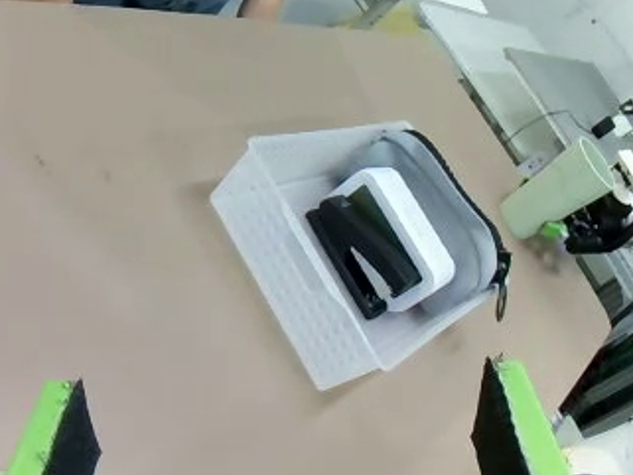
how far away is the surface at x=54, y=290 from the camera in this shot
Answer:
Its depth is about 0.457 meters.
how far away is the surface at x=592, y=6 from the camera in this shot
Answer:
Its depth is about 2.989 meters.
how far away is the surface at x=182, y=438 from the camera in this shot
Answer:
Its depth is about 0.469 meters.
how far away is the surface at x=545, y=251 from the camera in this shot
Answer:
Its depth is about 1.078 meters.
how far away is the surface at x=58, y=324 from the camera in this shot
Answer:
Its depth is about 0.446 meters.
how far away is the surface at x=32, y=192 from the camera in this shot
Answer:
Its depth is about 0.483 meters.
